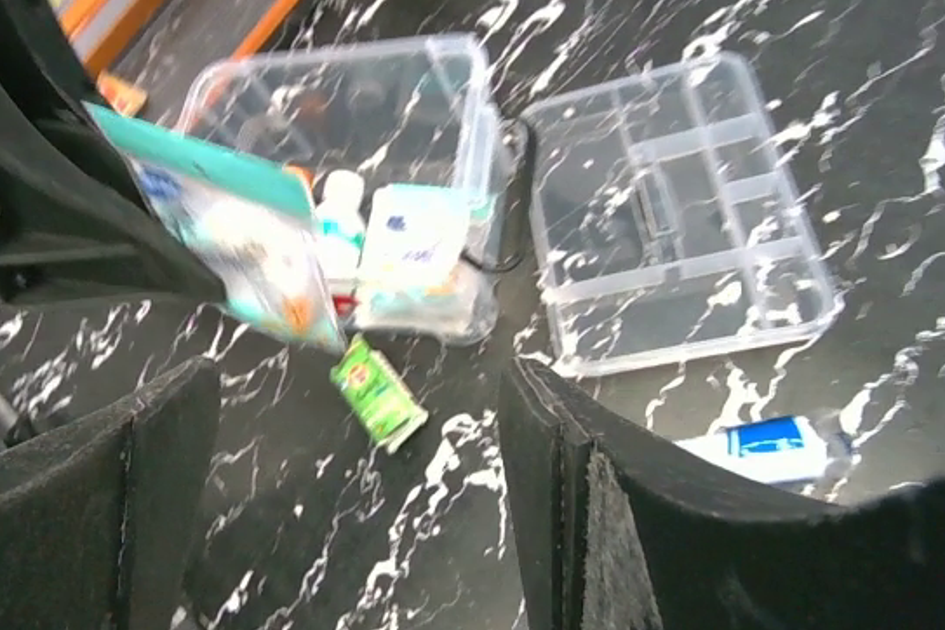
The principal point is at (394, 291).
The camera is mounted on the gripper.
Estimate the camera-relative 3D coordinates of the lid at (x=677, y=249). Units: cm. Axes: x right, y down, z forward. (18.3, -2.7, 44.2)
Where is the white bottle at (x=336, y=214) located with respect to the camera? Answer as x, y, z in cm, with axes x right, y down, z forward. (-4.2, -5.6, 49.6)
